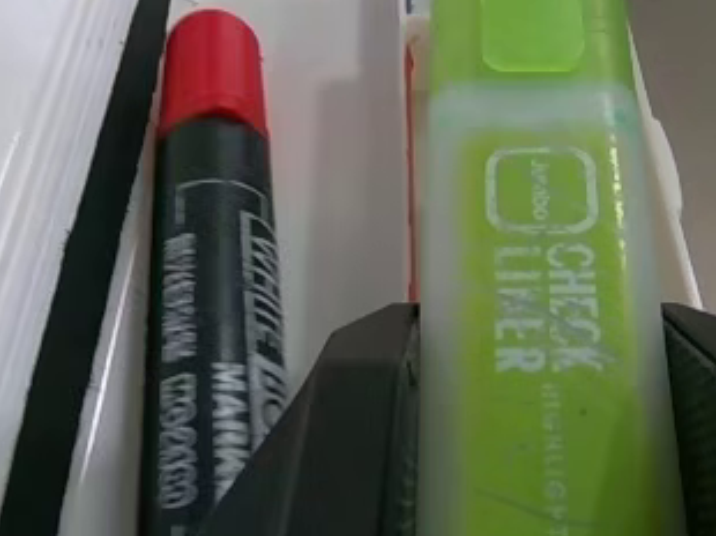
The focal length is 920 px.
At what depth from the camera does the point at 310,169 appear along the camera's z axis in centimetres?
16.3

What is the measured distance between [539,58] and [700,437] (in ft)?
0.167

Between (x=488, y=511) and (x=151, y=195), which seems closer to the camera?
(x=488, y=511)

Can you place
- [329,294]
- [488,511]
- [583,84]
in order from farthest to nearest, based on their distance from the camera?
[329,294] > [583,84] > [488,511]

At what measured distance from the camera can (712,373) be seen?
0.248 ft

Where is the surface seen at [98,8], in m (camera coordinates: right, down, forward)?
(-0.041, -0.042, 0.154)

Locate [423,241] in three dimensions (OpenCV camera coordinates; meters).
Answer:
(0.007, -0.003, 0.100)

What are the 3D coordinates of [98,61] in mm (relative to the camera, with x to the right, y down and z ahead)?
(-40, -33, 149)

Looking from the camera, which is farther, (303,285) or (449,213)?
(303,285)

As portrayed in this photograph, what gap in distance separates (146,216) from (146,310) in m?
0.018

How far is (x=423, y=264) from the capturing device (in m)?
0.097

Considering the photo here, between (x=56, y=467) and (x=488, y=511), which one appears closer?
(x=488, y=511)

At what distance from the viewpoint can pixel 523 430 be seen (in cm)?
8.1

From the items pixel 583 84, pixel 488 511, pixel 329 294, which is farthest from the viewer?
pixel 329 294

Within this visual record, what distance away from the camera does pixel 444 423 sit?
83 mm

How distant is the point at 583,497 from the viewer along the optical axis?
3.03 inches

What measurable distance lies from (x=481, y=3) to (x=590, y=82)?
0.061ft

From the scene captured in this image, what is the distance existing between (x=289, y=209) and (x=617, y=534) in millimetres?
95

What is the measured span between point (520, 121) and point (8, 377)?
69 mm

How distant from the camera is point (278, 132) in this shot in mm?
170

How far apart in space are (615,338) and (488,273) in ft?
0.047

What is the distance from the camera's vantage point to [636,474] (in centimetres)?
7.8

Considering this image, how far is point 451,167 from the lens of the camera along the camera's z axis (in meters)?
0.101
